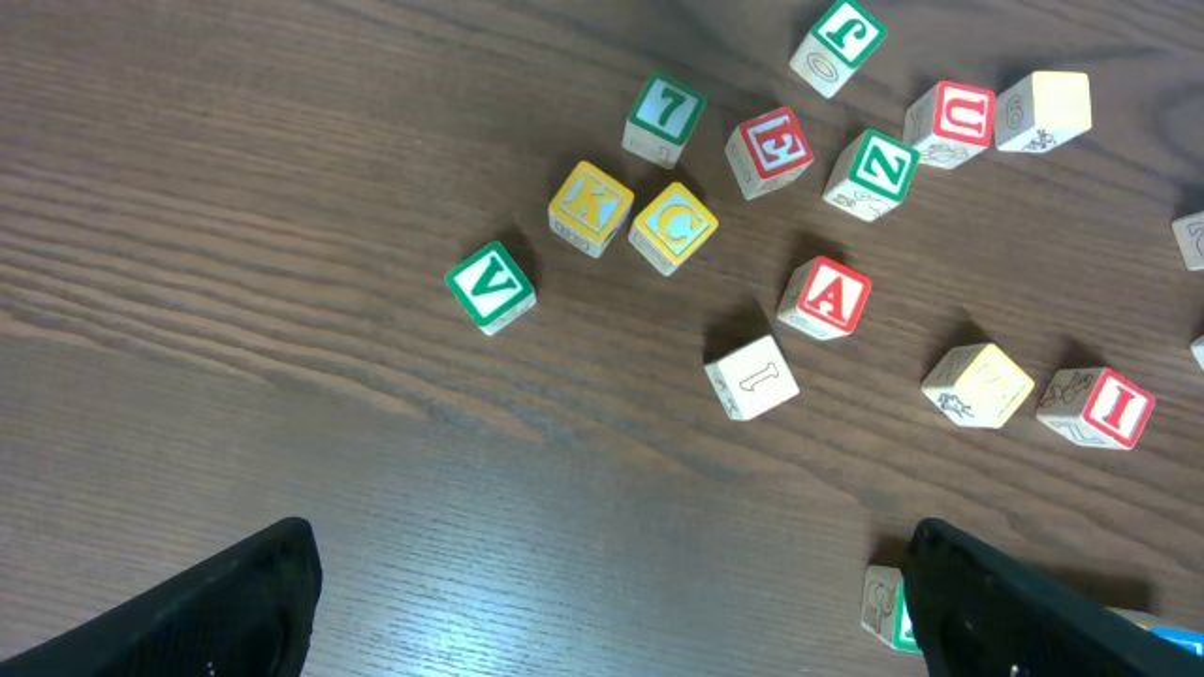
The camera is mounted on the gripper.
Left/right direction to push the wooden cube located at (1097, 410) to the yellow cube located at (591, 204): left.
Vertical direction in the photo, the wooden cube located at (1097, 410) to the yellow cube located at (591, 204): up.
